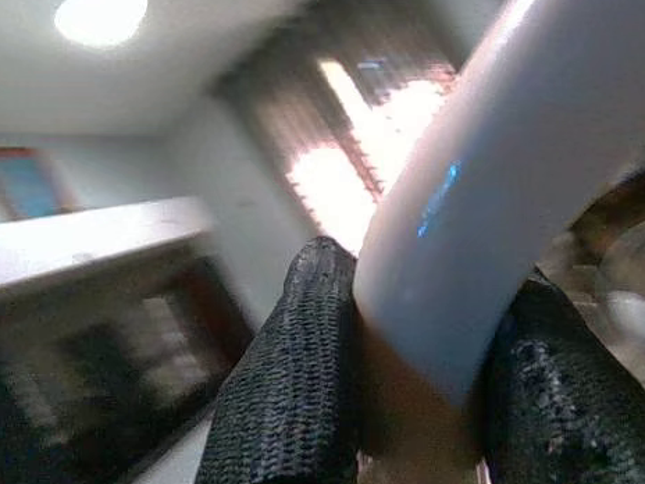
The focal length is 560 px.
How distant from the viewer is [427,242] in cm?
6.9

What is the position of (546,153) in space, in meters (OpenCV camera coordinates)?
(0.027, -0.011, 0.065)

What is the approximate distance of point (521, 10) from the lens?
0.219 feet

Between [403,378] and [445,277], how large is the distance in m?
0.015

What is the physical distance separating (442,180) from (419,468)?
4.1cm

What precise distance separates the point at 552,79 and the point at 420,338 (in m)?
0.035

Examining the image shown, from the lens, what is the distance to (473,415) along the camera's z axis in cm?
7.6

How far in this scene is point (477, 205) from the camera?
6.7 cm

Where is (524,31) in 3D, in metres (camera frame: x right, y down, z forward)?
(0.024, -0.025, 0.065)

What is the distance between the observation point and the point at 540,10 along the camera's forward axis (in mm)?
64

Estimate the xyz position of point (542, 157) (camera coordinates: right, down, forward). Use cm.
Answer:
(2.6, -1.0, 6.5)

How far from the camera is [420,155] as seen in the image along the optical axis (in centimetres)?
7.3

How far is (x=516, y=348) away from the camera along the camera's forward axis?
6.7cm

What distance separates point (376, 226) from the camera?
7.7 centimetres

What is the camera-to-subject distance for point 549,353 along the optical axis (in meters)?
0.064

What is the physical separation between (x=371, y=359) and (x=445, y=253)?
18 mm

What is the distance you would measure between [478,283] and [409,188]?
1.5 cm
